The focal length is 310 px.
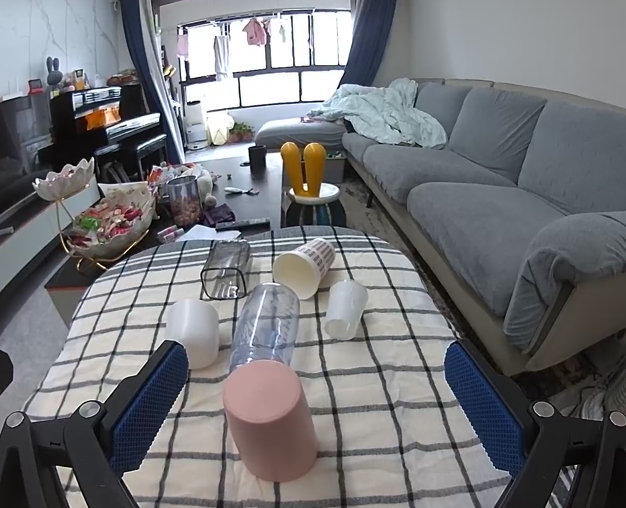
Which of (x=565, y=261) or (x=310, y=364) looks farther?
(x=565, y=261)

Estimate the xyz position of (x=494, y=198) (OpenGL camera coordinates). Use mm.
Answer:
(659, 204, -990)

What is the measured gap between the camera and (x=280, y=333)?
0.322 m

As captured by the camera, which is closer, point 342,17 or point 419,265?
point 419,265

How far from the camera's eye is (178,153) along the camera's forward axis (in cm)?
306.5

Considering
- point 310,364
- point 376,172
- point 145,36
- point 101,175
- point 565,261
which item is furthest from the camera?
point 145,36

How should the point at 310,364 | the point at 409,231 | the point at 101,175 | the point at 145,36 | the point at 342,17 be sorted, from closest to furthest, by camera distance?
the point at 310,364 → the point at 409,231 → the point at 101,175 → the point at 145,36 → the point at 342,17

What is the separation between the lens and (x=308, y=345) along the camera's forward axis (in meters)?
0.374

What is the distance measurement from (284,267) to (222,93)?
4.643 m

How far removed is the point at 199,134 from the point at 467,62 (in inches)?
150.66

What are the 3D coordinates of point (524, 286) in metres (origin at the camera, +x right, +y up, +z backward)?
(0.416, -0.063, -0.510)

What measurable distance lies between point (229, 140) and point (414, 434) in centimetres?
476.2

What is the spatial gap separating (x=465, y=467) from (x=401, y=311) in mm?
235

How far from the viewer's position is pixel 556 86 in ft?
3.483

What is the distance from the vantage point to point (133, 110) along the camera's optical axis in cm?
279.9

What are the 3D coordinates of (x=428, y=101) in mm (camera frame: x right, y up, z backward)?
(897, 1184, -2105)

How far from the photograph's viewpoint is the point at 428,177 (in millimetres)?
1255

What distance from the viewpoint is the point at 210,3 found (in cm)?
291.1

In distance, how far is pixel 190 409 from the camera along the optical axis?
0.949ft

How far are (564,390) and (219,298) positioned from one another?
106.2 cm

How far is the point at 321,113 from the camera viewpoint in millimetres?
2703

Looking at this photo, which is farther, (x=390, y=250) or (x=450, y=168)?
(x=450, y=168)

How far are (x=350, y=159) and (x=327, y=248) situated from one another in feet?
6.399
